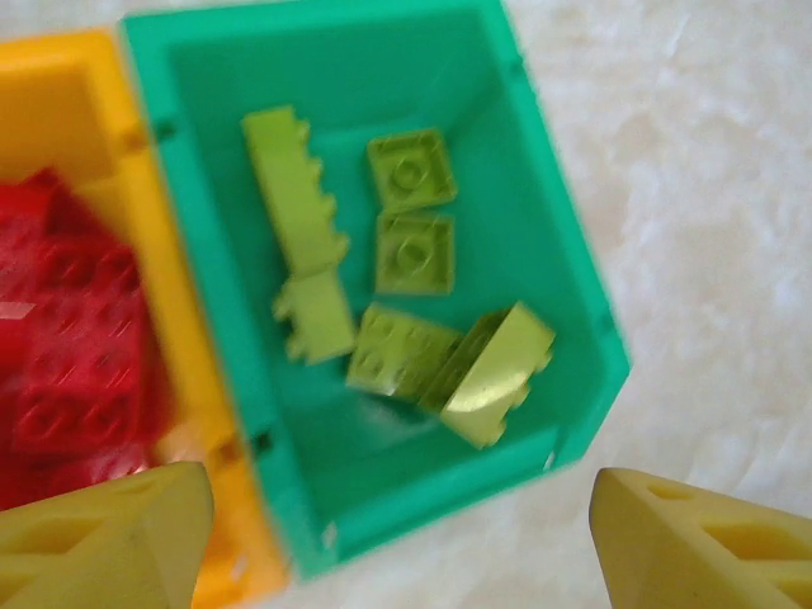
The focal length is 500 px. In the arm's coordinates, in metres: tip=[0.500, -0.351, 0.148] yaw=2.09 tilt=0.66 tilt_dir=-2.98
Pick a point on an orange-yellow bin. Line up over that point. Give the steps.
Orange-yellow bin: pixel (51, 114)
Where the gripper would land: (325, 435)
Offset right in the image ≈ -0.092 m
Offset up in the image ≈ 0.100 m
Image right, in the arm's axes = (cos(yaw), sin(yaw)) = (cos(2.09), sin(2.09)) = (-0.496, 0.868)
Image up, in the arm's axes = (-sin(yaw), cos(yaw)) = (-0.868, -0.496)
Move = offset right × image right + offset up × image up = -0.092 × (-0.496, 0.868) + 0.100 × (-0.868, -0.496) = (-0.041, -0.129) m
New position = tip + move = (0.500, -0.351) + (-0.041, -0.129) = (0.459, -0.480) m
Length of the move = √((-0.041)² + (-0.129)²) = 0.135 m
Lined up already (within 0.02 m)? 0.135 ≥ 0.02, so no
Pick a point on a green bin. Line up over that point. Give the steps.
Green bin: pixel (213, 254)
Where the gripper would land: (325, 435)
Offset right in the image ≈ -0.040 m
Offset up in the image ≈ 0.054 m
Image right, in the arm's axes = (cos(yaw), sin(yaw)) = (cos(2.09), sin(2.09)) = (-0.496, 0.868)
Image up, in the arm's axes = (-sin(yaw), cos(yaw)) = (-0.868, -0.496)
Move = offset right × image right + offset up × image up = -0.040 × (-0.496, 0.868) + 0.054 × (-0.868, -0.496) = (-0.027, -0.062) m
New position = tip + move = (0.500, -0.351) + (-0.027, -0.062) = (0.473, -0.413) m
Length of the move = √((-0.027)² + (-0.062)²) = 0.068 m
Lined up already (within 0.02 m)? 0.068 ≥ 0.02, so no
